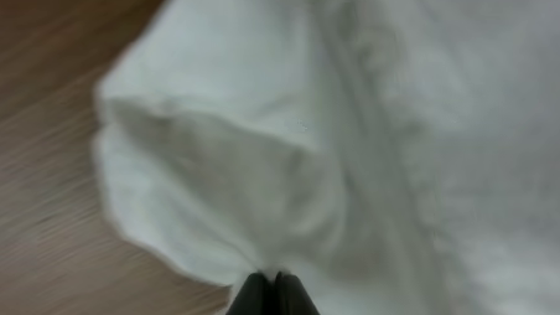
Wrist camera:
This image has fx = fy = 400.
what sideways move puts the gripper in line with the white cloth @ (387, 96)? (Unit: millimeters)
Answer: 43 mm to the right
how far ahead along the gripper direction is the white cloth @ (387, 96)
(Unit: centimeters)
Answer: approximately 7.4 cm
